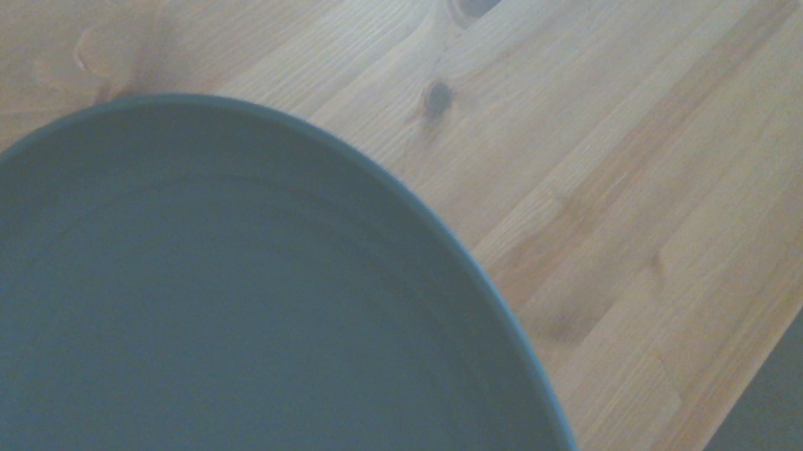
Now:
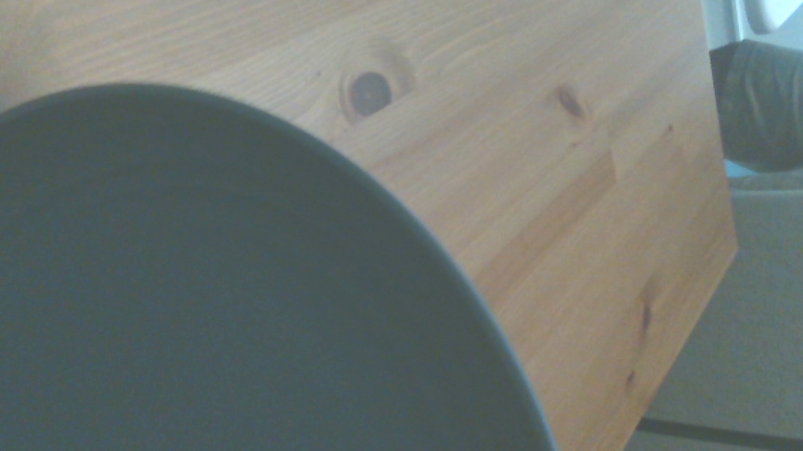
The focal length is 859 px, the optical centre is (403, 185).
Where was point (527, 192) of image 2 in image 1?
[679, 44]
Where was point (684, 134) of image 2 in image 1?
out of view
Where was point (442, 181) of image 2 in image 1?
[573, 57]
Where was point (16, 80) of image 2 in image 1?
[156, 71]
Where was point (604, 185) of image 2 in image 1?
[783, 13]
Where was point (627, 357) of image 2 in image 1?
out of view
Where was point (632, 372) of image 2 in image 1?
out of view
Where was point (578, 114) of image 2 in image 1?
out of view
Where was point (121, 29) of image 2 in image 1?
[232, 4]
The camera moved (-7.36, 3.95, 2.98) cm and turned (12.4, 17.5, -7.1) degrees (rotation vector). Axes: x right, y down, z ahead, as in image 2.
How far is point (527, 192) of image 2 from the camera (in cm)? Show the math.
Same point in image 1: (679, 44)
Lens distortion: small
Without the rotation = (679, 44) rotated by (-12.4, -17.5, 7.1) degrees = (409, 252)
Disparity in x = 409 - 527 = -118 px
Pixels from centre = 409 - 403 = 6 px
Depth = (focal length × move right - pixels from centre × move ahead) / disparity = (859 × (-7.36) - 6 × 2.98) / (-118) = (-6322.24 - 17.88) / (-118) = -6340.12 / (-118) = 53.7 cm
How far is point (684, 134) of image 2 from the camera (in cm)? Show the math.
Same point in image 1: out of view, so can't triangulate
Estimated depth ≈ 75.8 cm
